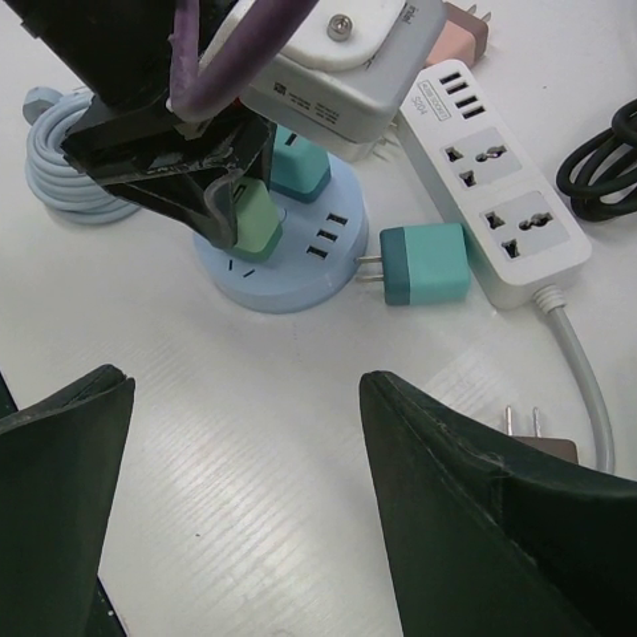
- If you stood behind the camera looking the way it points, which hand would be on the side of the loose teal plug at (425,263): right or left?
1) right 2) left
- 1) right
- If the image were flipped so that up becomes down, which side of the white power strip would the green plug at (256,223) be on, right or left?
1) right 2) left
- 2) left
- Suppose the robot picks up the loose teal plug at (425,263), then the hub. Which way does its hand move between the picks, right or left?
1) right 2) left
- 2) left
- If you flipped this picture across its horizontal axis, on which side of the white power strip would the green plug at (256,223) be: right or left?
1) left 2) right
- 1) left
